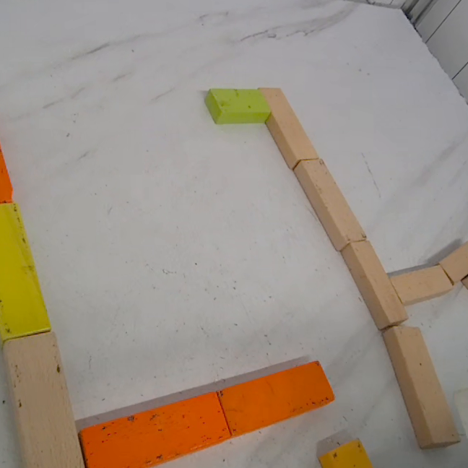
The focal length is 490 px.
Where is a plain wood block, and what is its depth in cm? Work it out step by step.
Pixel: (52, 461)
Opposite edges: (17, 426), (72, 414)
Size in pixels = sqrt((72 - 17)**2 + (426 - 414)**2) = 56 px
Physical size ~ 2.9 cm
Distance from the camera = focal length * physical size / size in pixels = 490 * 2.9 / 56 = 25.4 cm
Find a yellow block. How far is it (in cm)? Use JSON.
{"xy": [18, 304], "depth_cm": 28.9}
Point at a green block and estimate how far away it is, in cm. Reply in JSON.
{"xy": [235, 105], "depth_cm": 46.2}
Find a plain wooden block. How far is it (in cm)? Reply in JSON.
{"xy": [432, 421], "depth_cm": 37.0}
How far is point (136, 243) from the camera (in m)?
0.361
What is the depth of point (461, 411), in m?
0.250
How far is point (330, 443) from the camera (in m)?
0.344
